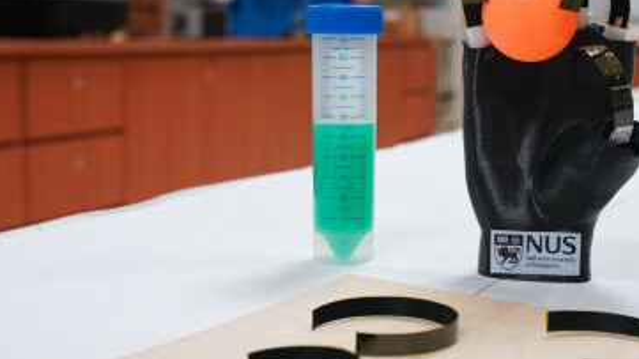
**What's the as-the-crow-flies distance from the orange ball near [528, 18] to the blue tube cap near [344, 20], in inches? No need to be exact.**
3

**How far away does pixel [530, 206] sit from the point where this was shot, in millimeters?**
699

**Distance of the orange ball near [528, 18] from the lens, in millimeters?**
681

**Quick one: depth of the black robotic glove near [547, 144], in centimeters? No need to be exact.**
69

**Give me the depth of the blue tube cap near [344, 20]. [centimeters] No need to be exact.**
70

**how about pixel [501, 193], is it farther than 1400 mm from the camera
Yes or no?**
no

